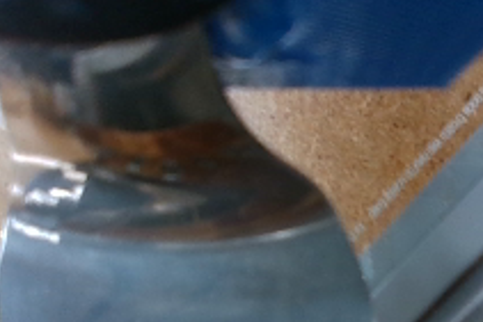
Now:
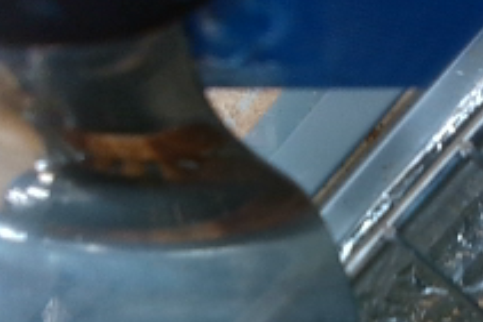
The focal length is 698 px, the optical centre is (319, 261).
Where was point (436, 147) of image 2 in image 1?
out of view
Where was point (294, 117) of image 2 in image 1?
[426, 223]
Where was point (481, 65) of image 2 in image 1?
out of view
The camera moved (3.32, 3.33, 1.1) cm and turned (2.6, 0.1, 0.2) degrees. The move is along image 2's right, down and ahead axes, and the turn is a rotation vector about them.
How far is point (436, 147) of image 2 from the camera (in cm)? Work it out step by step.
Match in image 1: out of view, so can't triangulate
Estimated depth ~ 15.2 cm
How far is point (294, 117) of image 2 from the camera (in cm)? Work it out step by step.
Match in image 1: (426, 223)
Lens distortion: small
Corrected for the turn = (426, 223) rotated by (-2.6, -0.1, -0.2) degrees = (425, 254)
Disparity in y = 254 - 117 = 137 px
Pixels from centre = 254 - 261 = -7 px
Depth = (focal length * move down - pixels from centre * move ahead) / disparity = (698 * 3.33 - (-7) * 1.1) / 137 = (2324.34 - (-7.7)) / 137 = 2332.04 / 137 = 17.0 cm
